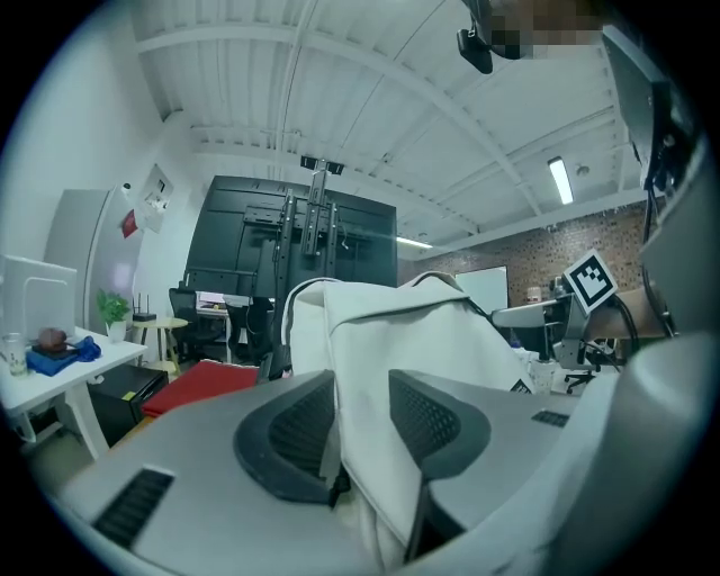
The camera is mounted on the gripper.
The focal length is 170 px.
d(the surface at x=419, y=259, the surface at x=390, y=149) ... 12.1 feet
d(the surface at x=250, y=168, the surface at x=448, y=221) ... 12.9 feet
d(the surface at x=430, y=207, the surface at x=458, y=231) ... 5.6 feet
